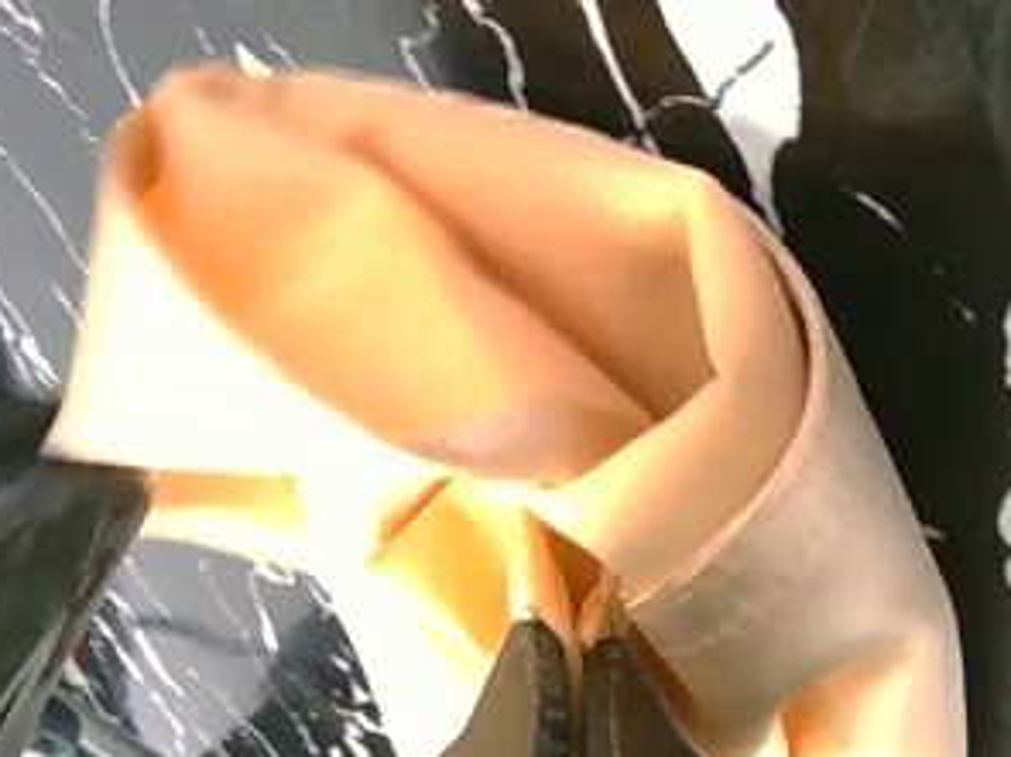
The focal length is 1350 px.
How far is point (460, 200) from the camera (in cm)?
13.4
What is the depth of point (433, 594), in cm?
14.4
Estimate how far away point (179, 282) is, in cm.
12.7
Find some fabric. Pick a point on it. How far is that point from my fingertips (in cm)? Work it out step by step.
Where the fingertips would meet: pixel (580, 655), depth ≈ 14.9 cm
Fabric: pixel (464, 361), depth ≈ 12.7 cm
Forward = object depth - fingertip depth = 12.7 - 14.9 = -2.2 cm
Right of the fingertips ≈ -1.1 cm
Down from the fingertips ≈ -3.1 cm
Total distance = √(forward² + right² + down²) = √((-2.2)² + (-1.1)² + (-3.1)²) = 4.0 cm
